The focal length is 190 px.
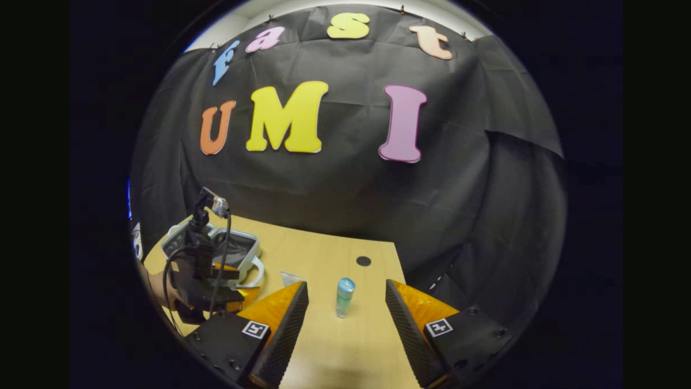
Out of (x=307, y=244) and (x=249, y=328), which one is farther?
(x=307, y=244)

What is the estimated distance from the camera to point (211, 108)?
0.725 m

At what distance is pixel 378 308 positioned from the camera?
0.448 metres

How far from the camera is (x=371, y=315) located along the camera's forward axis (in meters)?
0.419

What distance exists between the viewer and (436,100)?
631 mm

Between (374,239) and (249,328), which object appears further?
(374,239)

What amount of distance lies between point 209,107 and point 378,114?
881mm

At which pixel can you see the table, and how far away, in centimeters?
(346, 348), 30.2 centimeters

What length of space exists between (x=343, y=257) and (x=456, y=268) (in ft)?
2.182

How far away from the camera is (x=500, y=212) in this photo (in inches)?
25.12

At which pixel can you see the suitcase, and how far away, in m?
(238, 248), 0.572 m

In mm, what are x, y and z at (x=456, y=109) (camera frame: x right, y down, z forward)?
(473, -437, 640)

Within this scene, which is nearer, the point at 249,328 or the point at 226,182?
the point at 249,328

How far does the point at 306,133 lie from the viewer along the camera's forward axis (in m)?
0.709

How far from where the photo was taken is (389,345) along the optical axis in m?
0.313

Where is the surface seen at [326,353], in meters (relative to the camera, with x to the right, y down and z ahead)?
(-0.043, 0.413, 0.283)

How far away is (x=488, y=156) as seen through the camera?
0.692m

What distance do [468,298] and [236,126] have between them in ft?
4.929

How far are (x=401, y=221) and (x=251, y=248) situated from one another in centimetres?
61.4

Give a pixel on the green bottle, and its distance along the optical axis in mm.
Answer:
(344,297), 337 mm
